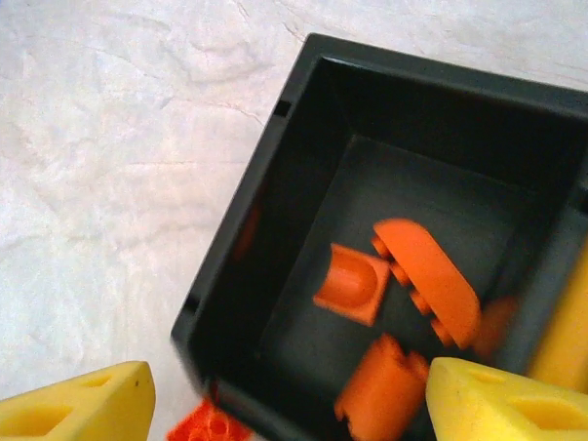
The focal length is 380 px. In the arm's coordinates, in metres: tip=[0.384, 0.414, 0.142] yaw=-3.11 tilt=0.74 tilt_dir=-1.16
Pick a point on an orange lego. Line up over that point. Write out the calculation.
Orange lego: at (351, 292)
Where the gripper would land: (362, 346)
Error right in the picture: about -0.001 m
Error up in the picture: about 0.028 m
Picture right, in the arm's axes = (cos(yaw), sin(yaw)) = (cos(-3.11), sin(-3.11)) = (-1.000, -0.032)
Picture up, in the arm's axes = (-sin(yaw), cos(yaw)) = (0.032, -1.000)
Move = error right * picture right + error up * picture up = -0.001 * (-1.000, -0.032) + 0.028 * (0.032, -1.000) = (0.002, -0.028) m
New position = tip + move = (0.384, 0.414) + (0.002, -0.028) = (0.386, 0.386) m
Distance to move = sqrt(0.002^2 + (-0.028)^2) = 0.028 m
Already lined up (within 0.02 m)? 0.028 >= 0.02, so no
